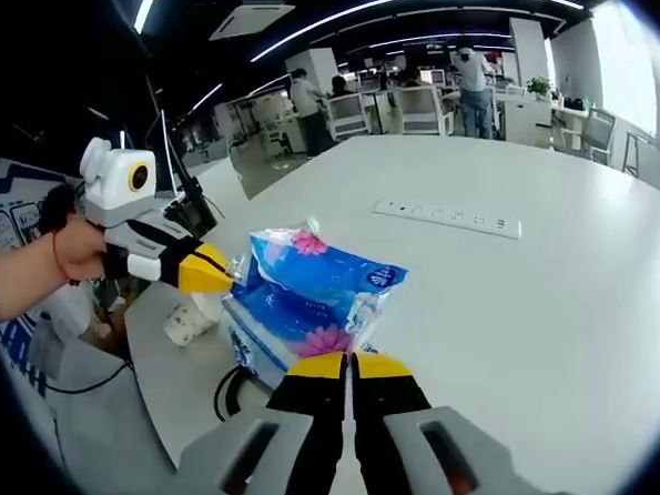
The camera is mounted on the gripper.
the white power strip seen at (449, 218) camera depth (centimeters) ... 38.3
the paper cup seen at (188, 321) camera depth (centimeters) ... 29.6
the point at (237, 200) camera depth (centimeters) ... 203.5
